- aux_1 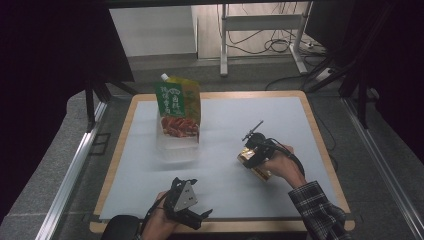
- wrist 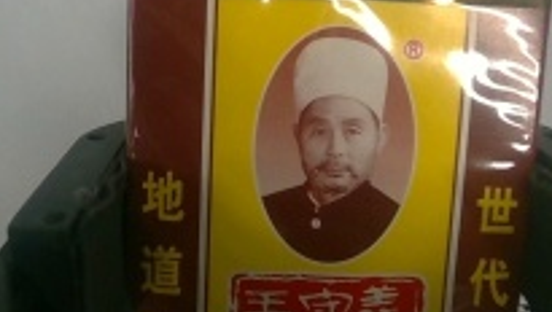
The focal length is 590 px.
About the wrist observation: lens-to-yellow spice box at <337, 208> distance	8cm
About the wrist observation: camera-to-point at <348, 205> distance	8cm
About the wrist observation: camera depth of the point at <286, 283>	8cm
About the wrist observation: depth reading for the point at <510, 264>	8cm
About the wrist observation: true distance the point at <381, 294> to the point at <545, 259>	2cm
